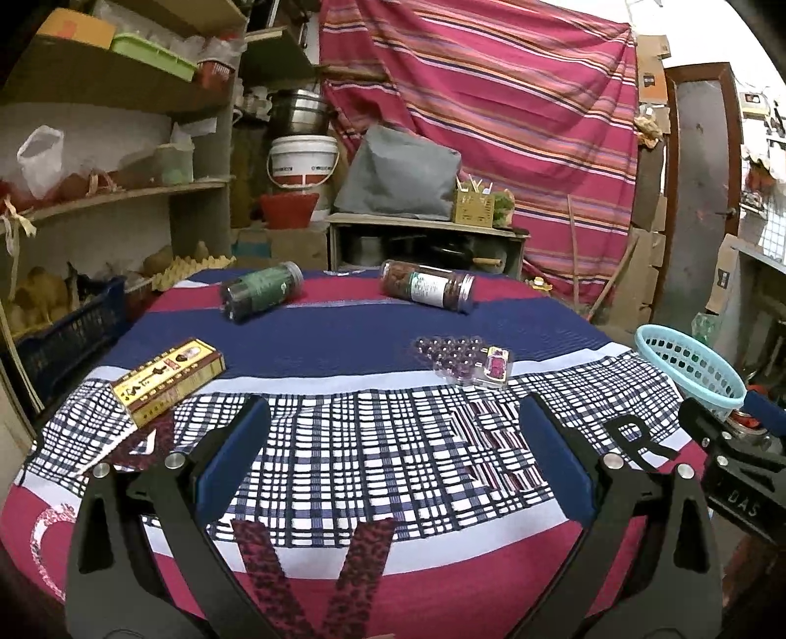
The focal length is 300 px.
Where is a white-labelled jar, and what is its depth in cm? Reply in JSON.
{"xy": [428, 290], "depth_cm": 44.7}
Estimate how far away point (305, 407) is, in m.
0.246
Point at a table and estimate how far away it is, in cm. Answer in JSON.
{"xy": [344, 492], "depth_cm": 16.9}
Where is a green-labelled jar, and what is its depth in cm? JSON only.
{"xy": [261, 290], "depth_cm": 39.2}
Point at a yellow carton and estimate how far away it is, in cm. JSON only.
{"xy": [167, 381], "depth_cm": 21.7}
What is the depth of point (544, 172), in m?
1.346
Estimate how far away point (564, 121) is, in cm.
119.8
